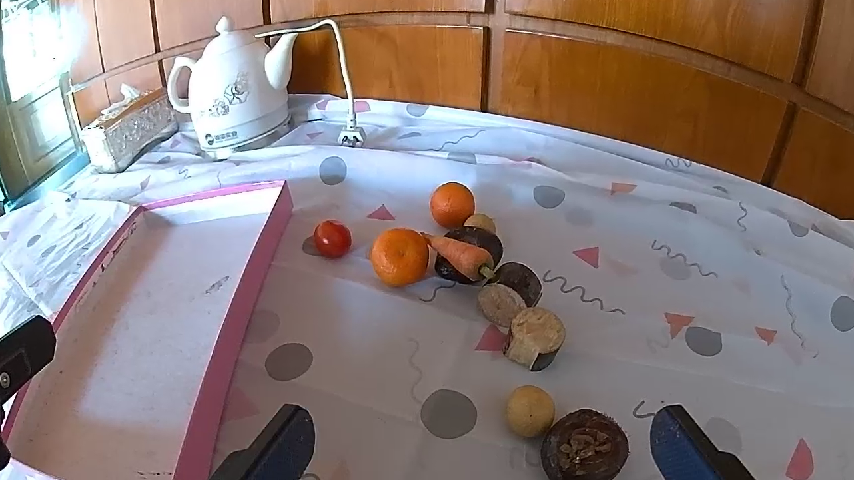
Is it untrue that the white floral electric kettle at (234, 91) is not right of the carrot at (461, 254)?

no

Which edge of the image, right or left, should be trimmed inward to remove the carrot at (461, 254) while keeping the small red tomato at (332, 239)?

right

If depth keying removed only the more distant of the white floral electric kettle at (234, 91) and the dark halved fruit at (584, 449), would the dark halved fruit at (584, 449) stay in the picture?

yes

